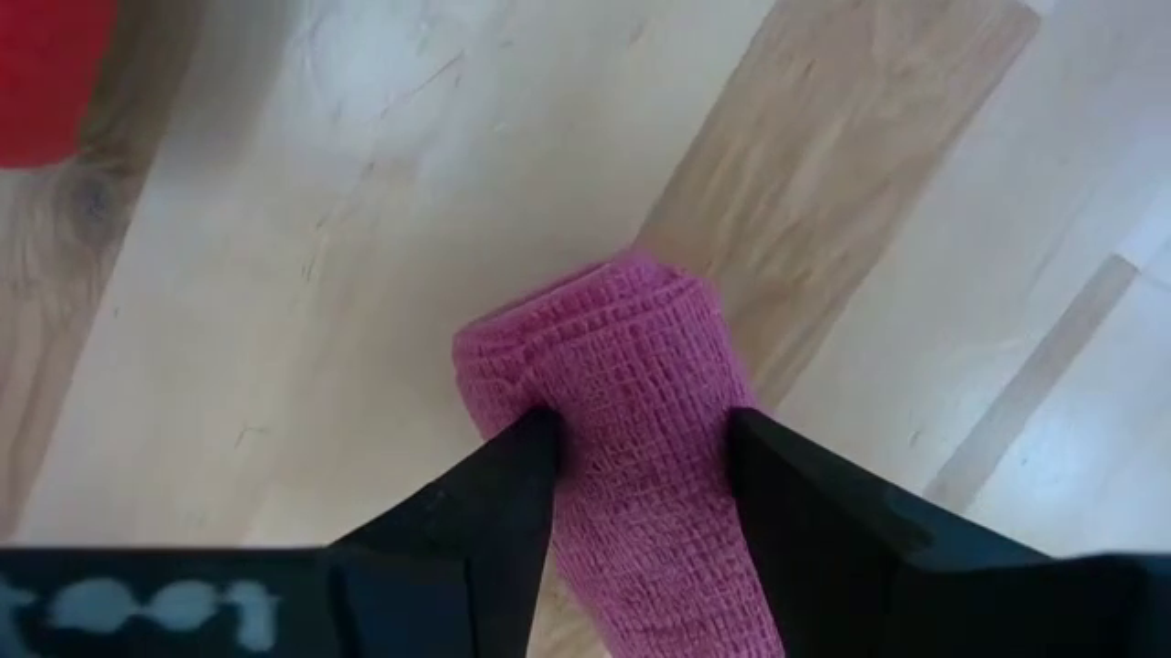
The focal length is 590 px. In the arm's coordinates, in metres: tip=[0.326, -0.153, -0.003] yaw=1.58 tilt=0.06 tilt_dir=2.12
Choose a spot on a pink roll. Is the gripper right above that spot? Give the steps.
Pink roll: at (608, 348)
Spot straight below the gripper: (645, 437)
Offset right in the picture ≈ -0.007 m
Offset up in the picture ≈ 0.019 m
Picture right, in the arm's axes = (cos(yaw), sin(yaw)) = (cos(1.58), sin(1.58)) = (-0.009, 1.000)
Picture up, in the arm's axes = (-sin(yaw), cos(yaw)) = (-1.000, -0.009)
Move = offset right × picture right + offset up × picture up = -0.007 × (-0.009, 1.000) + 0.019 × (-1.000, -0.009) = (-0.019, -0.007) m
New position = tip + move = (0.326, -0.153) + (-0.019, -0.007) = (0.307, -0.160) m
Distance to move = √((-0.019)² + (-0.007)²) = 0.02025 m
Lined up (within 0.02 m)? 0.02025 ≥ 0.02, so no
